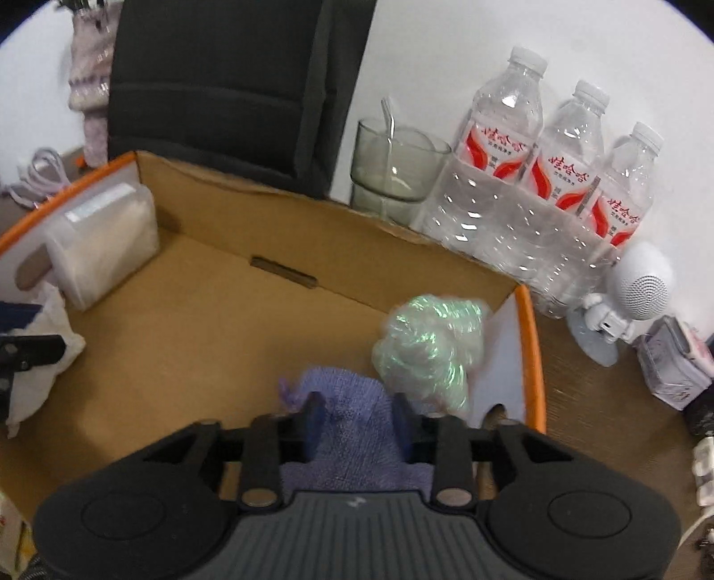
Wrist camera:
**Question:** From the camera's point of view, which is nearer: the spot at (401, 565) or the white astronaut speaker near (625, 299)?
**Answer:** the spot at (401, 565)

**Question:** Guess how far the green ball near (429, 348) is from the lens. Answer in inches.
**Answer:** about 6.8 in

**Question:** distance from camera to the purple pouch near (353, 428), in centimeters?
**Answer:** about 15.1 cm

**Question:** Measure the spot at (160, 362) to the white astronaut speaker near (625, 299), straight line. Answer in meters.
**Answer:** about 0.388 m

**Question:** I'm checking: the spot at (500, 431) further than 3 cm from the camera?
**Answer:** yes

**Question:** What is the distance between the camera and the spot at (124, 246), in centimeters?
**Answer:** about 19.0 cm

